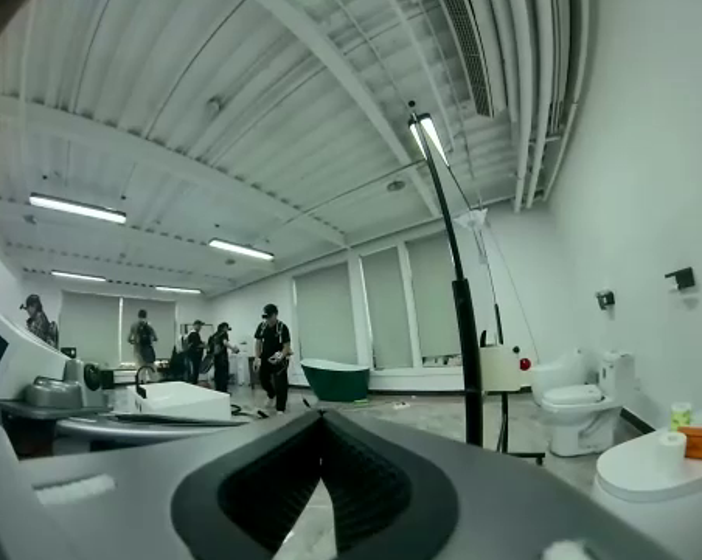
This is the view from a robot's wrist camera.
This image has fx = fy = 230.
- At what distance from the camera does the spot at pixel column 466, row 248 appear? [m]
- ~3.245 m
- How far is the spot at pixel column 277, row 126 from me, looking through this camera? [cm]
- ~170.6 cm
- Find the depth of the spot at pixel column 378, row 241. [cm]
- ~398.0 cm
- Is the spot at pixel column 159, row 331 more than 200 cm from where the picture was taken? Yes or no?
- yes
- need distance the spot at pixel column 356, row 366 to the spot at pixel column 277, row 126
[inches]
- ~134.9 in
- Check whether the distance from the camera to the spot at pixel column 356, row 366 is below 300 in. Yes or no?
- yes
